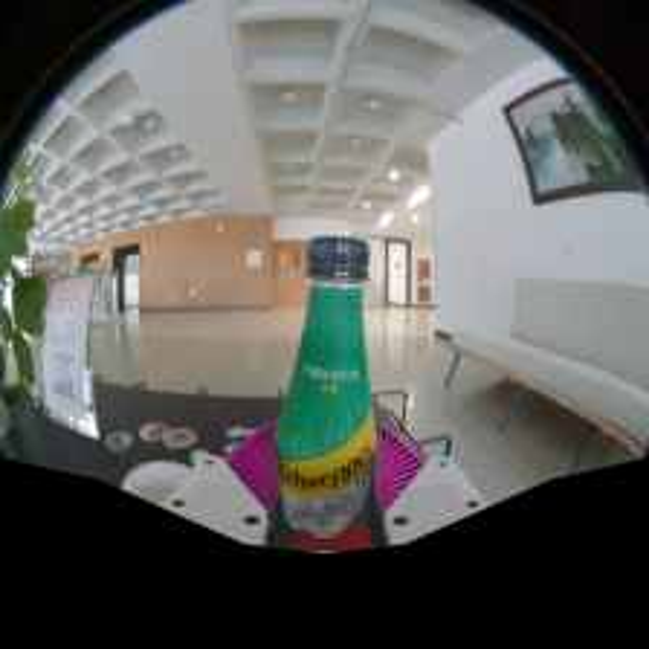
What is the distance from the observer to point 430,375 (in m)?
1.843

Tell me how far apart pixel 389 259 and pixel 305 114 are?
211.53 inches

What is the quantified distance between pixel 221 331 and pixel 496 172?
4.297 m

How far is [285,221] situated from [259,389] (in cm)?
654.7

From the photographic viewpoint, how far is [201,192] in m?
5.360

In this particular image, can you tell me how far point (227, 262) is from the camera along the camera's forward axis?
6897 mm

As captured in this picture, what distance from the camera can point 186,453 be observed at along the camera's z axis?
32.1 cm

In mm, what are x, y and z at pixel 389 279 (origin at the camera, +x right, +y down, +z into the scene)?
(1975, -1347, 7484)

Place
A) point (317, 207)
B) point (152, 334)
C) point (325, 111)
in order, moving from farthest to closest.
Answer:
point (317, 207)
point (152, 334)
point (325, 111)

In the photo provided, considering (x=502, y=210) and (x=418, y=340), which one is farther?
(x=418, y=340)

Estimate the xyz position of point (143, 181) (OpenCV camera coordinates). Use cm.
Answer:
(-366.2, -288.0, 342.7)

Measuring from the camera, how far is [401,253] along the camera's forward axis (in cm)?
746.4

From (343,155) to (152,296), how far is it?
22.439 ft

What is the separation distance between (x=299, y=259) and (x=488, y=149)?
19.951 ft

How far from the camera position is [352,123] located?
8.984 ft

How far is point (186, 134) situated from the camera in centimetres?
231.0

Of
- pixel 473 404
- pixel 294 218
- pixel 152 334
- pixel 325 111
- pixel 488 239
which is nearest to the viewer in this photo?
pixel 473 404

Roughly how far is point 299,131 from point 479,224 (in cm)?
309.9

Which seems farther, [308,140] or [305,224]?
[305,224]

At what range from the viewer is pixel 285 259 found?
23.605 feet

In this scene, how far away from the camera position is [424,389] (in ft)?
5.131

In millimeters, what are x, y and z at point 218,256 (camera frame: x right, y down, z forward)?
(-3128, -1988, 6846)

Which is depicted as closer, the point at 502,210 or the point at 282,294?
the point at 502,210
